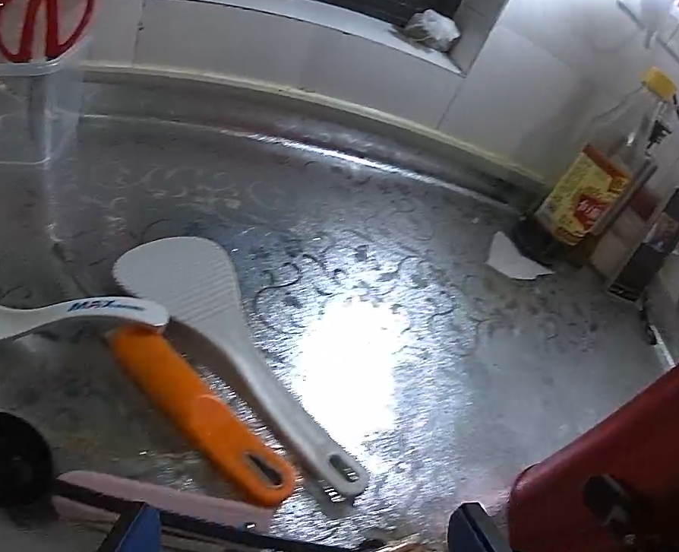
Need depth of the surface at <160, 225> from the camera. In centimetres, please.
29.7
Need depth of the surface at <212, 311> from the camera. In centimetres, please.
24.6
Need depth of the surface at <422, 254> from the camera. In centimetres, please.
38.3
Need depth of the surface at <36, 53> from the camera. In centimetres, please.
28.7
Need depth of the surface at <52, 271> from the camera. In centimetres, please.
24.0
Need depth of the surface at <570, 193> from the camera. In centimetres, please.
41.9
